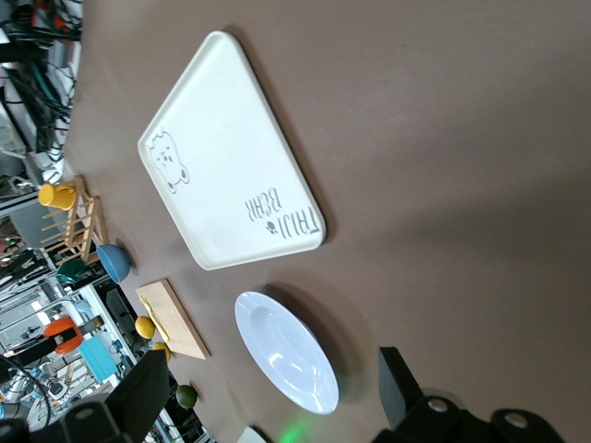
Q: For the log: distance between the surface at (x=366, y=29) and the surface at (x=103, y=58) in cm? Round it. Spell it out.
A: Fifty-five centimetres.
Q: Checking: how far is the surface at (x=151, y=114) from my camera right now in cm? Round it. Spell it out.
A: Fifty-nine centimetres.
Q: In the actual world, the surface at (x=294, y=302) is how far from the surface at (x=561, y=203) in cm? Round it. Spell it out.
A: Thirty-seven centimetres.
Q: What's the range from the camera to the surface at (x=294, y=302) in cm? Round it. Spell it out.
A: Fifty-three centimetres.
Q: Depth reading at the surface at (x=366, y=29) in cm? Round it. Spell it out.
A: Twenty-eight centimetres.
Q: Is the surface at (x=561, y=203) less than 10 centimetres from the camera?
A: No.
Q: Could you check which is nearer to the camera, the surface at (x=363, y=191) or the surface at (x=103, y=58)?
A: The surface at (x=363, y=191).
